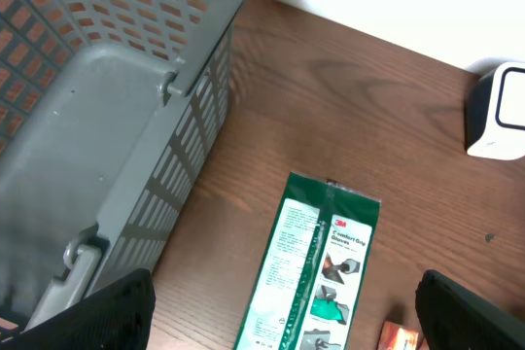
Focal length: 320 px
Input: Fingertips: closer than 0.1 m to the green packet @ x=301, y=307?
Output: no
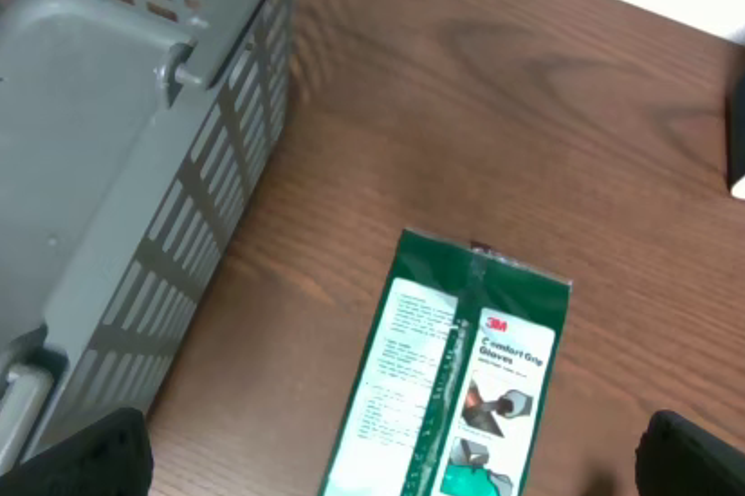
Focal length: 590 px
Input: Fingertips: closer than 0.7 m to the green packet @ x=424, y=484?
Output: yes
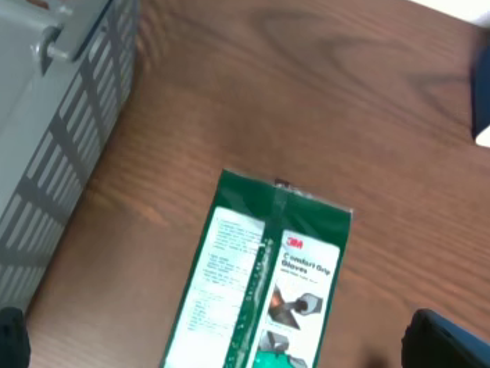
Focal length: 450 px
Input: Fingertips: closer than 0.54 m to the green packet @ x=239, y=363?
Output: yes
